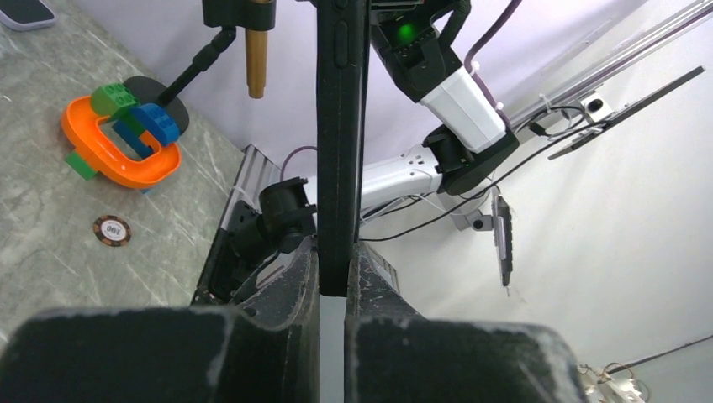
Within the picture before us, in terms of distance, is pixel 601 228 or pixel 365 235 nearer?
pixel 365 235

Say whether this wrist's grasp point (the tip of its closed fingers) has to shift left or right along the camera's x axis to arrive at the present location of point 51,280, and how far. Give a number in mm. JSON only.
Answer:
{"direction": "left", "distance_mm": 276}

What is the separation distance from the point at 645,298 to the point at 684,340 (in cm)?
67.8

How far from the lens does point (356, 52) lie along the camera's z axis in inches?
3.61

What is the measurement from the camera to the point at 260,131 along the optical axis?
764 millimetres

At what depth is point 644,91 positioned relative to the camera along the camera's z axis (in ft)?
2.962

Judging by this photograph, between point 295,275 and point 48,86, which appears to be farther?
point 48,86

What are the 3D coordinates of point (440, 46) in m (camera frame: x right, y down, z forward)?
(0.072, -0.134, 0.308)

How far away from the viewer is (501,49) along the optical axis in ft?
2.409

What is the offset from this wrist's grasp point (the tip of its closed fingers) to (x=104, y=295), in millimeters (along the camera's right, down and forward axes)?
(-249, 76, 216)

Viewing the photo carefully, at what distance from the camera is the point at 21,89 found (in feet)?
1.345

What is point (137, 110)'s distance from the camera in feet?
1.553

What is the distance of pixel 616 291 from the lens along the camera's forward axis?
153.8 centimetres

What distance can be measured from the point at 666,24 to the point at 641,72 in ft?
0.779

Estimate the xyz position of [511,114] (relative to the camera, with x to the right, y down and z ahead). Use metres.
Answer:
(0.339, -0.194, 0.785)

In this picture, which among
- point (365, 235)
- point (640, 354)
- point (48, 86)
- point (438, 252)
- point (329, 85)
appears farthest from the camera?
point (640, 354)

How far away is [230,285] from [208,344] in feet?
1.672

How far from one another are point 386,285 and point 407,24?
0.866 ft

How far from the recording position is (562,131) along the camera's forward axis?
67.2 centimetres

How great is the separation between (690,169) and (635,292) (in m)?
0.678

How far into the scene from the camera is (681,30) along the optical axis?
0.664 meters

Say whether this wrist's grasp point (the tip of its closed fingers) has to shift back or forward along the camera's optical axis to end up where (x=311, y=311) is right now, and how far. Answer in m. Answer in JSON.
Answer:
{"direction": "back", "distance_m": 0.071}

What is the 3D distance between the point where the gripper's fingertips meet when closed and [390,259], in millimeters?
1044

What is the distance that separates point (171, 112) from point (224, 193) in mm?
154

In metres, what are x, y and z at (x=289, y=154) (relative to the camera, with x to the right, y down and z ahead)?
(-0.146, -0.109, 0.808)

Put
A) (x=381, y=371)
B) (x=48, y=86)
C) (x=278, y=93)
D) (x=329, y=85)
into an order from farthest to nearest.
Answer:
(x=278, y=93) > (x=48, y=86) > (x=329, y=85) > (x=381, y=371)

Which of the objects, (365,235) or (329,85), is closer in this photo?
(329,85)
